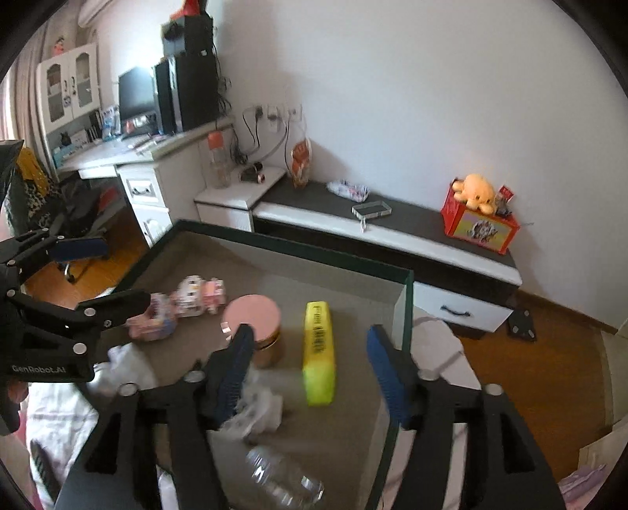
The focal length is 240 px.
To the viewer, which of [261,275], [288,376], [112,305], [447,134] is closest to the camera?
[112,305]

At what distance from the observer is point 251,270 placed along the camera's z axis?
27.9cm

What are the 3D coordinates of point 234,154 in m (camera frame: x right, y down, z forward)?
(-0.385, -0.591, 1.119)

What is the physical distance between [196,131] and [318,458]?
1108mm

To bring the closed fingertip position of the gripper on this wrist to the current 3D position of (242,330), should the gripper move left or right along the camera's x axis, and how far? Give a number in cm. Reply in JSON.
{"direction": "left", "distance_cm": 3.3}

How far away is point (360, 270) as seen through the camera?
0.236 meters

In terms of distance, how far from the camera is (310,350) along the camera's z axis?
7.90 inches

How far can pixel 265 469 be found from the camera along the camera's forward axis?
4.96 inches

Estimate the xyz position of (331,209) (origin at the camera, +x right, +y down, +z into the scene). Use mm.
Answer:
(90, -238, 960)

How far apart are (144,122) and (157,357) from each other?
5.401ft

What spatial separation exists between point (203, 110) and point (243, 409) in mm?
1158

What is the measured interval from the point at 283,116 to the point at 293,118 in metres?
0.048

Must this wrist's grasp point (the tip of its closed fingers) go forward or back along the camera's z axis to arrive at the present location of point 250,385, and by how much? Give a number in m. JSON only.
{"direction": "forward", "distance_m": 0.025}

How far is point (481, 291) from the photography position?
0.824m

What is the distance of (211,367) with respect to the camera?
0.264 feet

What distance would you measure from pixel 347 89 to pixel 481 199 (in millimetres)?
695

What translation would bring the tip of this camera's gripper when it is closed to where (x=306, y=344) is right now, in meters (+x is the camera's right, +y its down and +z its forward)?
(-0.003, 0.031, 0.078)

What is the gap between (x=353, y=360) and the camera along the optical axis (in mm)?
209

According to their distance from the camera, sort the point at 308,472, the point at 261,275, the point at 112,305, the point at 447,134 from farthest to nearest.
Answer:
the point at 447,134, the point at 261,275, the point at 308,472, the point at 112,305

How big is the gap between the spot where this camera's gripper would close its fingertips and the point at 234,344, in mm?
46

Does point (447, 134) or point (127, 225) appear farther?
point (127, 225)

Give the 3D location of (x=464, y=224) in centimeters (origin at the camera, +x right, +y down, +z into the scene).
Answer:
(62.4, -17.9, 82.1)

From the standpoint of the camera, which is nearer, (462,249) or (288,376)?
(288,376)

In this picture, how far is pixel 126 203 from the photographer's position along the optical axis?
69.64 inches

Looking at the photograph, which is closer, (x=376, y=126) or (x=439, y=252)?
(x=439, y=252)

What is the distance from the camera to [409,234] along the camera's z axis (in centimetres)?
86.9

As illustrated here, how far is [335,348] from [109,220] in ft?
7.773
